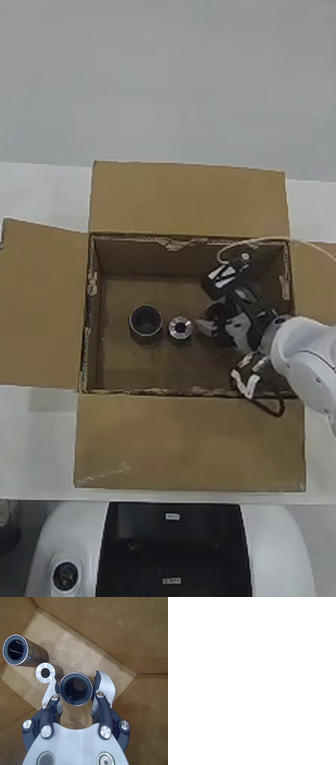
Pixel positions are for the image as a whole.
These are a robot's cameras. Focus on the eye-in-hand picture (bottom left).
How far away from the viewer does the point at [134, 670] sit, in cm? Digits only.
16.3
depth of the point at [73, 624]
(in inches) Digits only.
5.9
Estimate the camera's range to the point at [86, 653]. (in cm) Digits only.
17.5
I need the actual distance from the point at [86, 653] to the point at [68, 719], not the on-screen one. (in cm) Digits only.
16.6
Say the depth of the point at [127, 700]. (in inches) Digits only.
5.9
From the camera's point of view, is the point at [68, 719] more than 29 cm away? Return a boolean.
false
